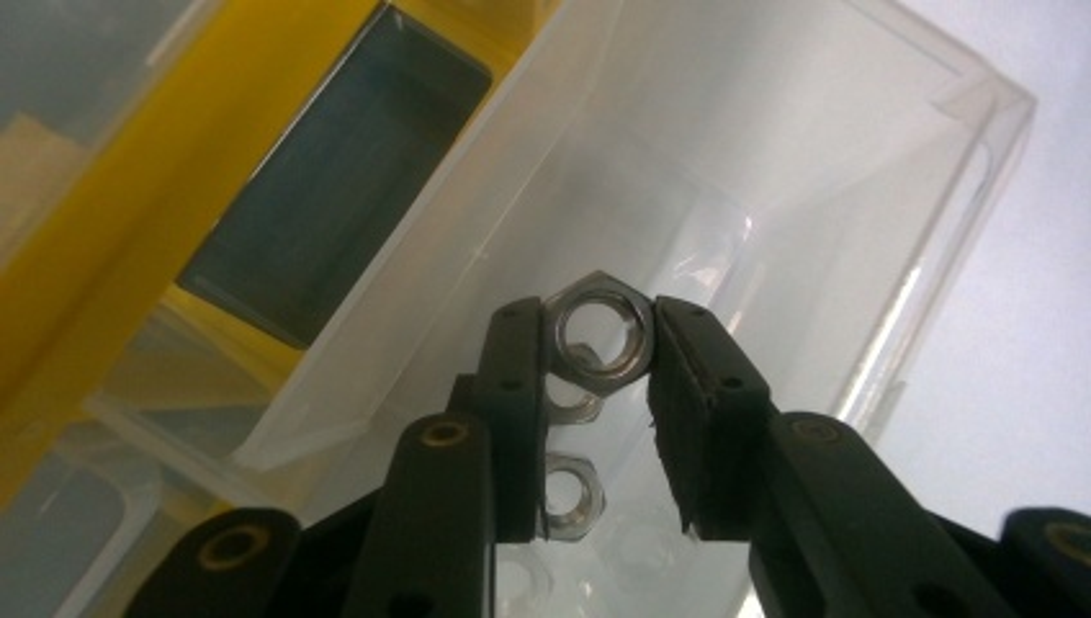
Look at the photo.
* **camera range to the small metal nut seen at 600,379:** 9.1 cm
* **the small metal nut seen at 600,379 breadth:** 1.7 cm
